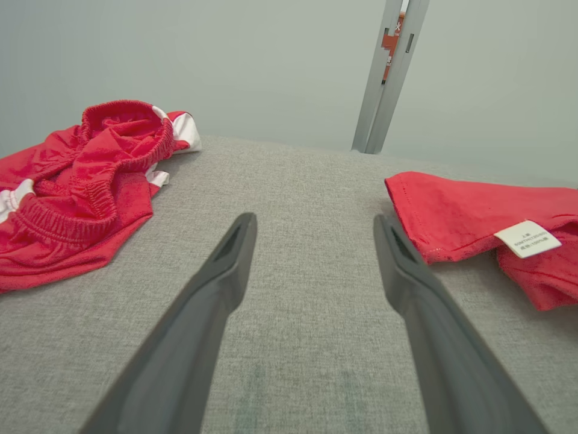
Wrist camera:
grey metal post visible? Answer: Yes
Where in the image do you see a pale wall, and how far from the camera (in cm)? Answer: (101, 60), 60 cm
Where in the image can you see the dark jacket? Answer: Dark jacket not found
